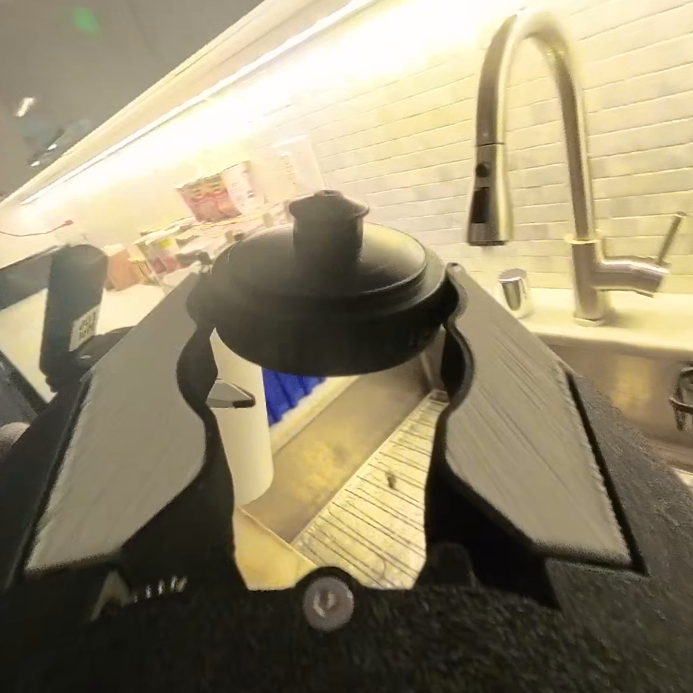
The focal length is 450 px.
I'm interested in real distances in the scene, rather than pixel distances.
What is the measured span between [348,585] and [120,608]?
0.095 ft

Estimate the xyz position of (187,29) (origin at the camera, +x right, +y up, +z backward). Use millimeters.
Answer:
(-170, 343, -452)

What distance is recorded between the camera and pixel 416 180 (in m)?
0.768

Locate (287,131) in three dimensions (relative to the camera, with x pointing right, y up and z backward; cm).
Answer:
(-12.2, 45.3, -89.8)

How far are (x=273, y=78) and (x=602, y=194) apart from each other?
628 mm

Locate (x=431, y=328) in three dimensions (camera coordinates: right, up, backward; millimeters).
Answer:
(23, 6, -122)

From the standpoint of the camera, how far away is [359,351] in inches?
4.46

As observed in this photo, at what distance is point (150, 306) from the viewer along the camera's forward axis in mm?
1470

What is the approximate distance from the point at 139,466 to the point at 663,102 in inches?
25.44

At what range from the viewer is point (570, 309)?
0.658 m

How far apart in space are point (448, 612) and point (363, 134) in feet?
2.748

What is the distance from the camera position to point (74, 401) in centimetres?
8.3

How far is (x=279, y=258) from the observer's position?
0.406 feet

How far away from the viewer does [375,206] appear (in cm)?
86.4

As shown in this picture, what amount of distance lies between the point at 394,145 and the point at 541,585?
0.795 metres

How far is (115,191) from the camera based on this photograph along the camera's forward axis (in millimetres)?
1695

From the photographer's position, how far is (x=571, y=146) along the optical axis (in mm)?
508
